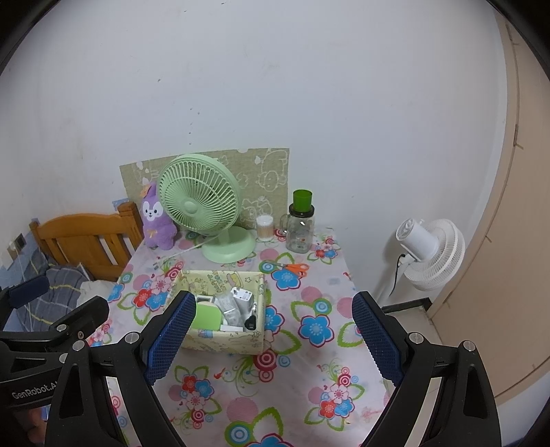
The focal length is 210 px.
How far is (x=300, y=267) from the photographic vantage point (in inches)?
23.55

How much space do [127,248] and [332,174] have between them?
897 millimetres

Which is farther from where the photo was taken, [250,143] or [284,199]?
[284,199]

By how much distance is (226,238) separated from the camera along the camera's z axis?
64.6 centimetres

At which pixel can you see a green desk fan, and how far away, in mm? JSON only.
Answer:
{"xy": [203, 199], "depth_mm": 442}

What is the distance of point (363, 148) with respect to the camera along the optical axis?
60.1 cm

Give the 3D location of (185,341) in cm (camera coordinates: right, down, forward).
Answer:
(-17.3, 20.8, 35.5)

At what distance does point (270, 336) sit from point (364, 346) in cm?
21.1

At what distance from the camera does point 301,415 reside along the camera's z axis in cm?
27.8

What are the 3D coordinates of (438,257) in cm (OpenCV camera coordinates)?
(57.4, 7.6, 57.2)

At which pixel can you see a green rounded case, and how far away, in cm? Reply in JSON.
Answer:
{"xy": [205, 318], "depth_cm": 41.1}

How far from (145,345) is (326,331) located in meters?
0.435

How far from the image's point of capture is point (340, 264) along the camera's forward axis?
60.2cm

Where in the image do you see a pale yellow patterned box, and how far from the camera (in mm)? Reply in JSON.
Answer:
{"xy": [223, 340], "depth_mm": 340}

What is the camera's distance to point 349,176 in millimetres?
660

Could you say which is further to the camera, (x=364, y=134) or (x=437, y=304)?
(x=437, y=304)

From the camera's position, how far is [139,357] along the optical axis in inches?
2.42

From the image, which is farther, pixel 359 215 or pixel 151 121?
pixel 359 215

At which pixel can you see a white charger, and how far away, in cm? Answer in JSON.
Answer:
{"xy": [245, 299], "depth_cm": 43.4}

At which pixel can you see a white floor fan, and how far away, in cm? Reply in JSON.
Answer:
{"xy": [430, 254], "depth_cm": 60.4}

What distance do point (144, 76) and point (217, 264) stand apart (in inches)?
25.28

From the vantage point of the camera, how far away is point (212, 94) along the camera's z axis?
490 millimetres
